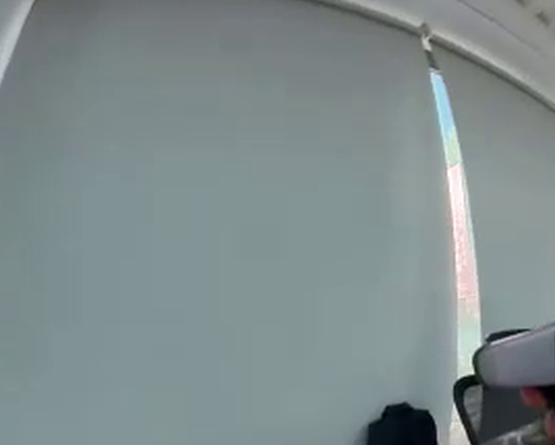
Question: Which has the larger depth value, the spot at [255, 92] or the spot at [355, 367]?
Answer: the spot at [255, 92]

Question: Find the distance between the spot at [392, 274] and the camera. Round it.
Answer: approximately 4 feet

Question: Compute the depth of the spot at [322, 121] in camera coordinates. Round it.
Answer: approximately 4 feet

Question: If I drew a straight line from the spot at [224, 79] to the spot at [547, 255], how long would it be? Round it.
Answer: approximately 6 feet

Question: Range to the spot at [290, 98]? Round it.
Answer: approximately 4 feet

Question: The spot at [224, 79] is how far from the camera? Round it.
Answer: approximately 4 feet

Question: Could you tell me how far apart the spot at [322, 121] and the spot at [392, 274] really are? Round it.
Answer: approximately 2 feet

